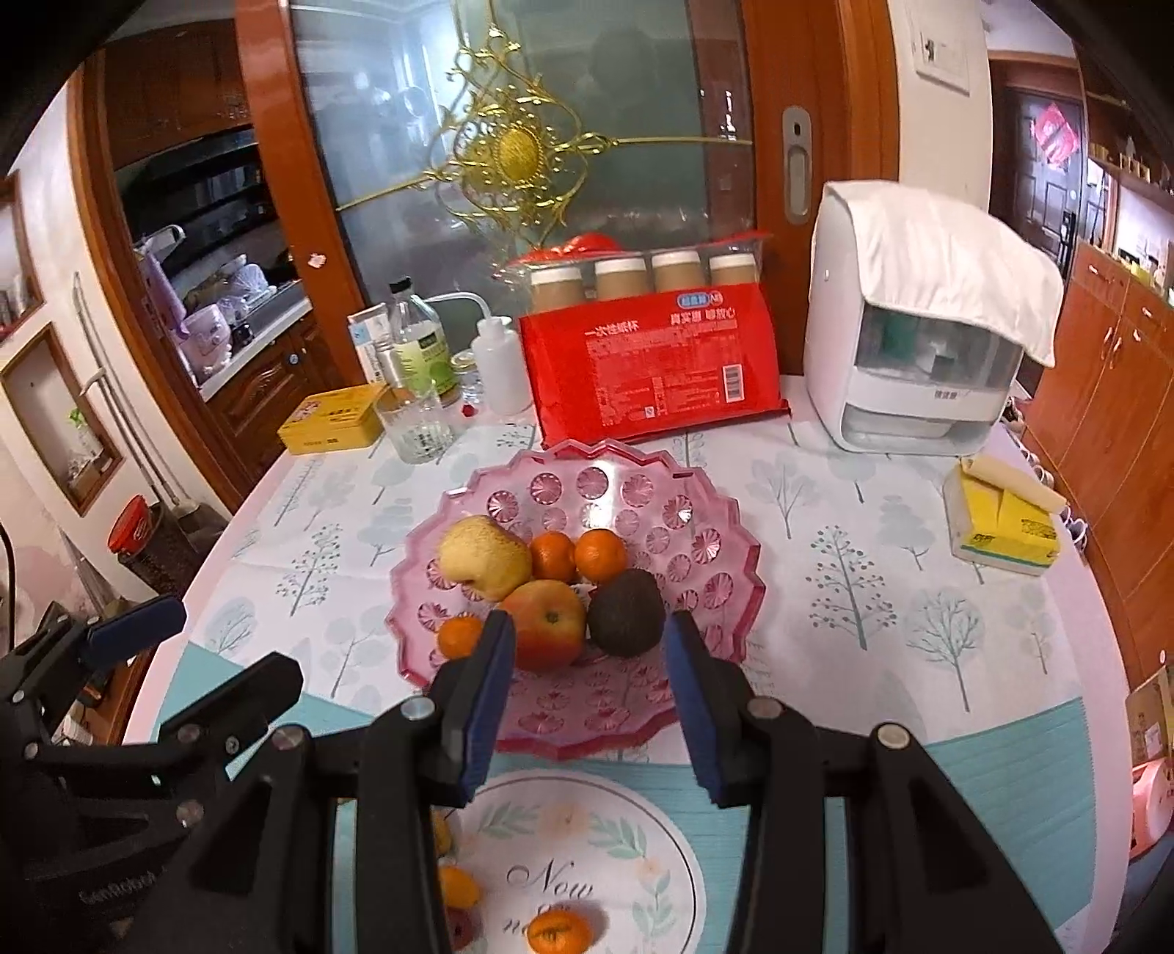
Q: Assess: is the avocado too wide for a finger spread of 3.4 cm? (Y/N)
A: Y.
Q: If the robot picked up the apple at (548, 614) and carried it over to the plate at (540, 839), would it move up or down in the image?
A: down
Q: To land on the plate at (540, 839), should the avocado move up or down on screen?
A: down
